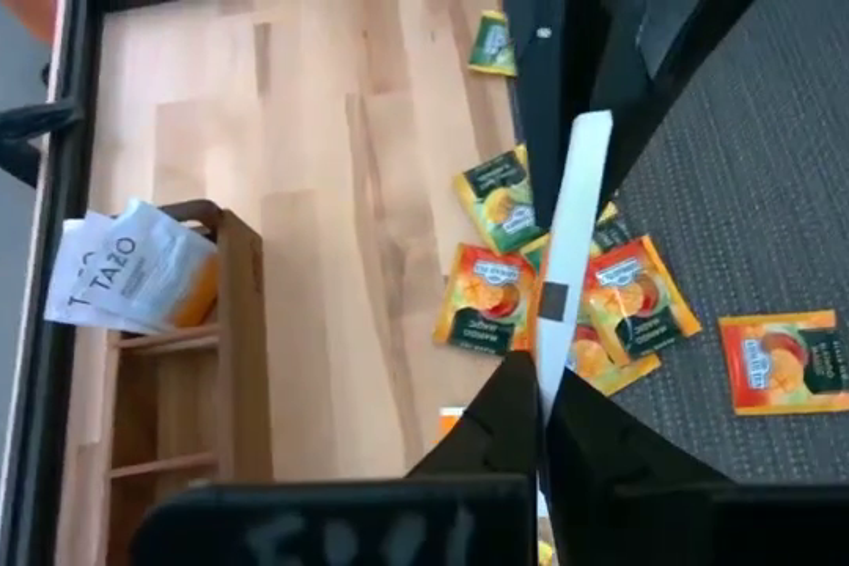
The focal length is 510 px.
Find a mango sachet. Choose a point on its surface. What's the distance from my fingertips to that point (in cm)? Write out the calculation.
Where the fingertips would meet: pixel (540, 376), depth ≈ 11.0 cm
Mango sachet: pixel (780, 346), depth ≈ 33.7 cm
Ahead = object depth − fingertip depth = 33.7 − 11.0 = 22.7 cm
Right of the fingertips ≈ 18.1 cm
Down from the fingertips ≈ 2.0 cm
Distance = √(ahead² + right² + down²) = √(22.7² + 18.1² + 2.0²) = 29.1 cm
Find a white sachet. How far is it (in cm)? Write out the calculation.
Location: (148, 280)
Edges: (129, 318), (184, 226)
Size in pixels = √((184 − 129)² + (318 − 226)²) = 107 px
True size ≈ 6.6 cm
Depth = focal length × true size ÷ size in pixels = 510 × 6.6 ÷ 107 = 31.5 cm
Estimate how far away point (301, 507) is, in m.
0.036
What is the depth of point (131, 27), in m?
0.461
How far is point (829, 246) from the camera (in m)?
0.362
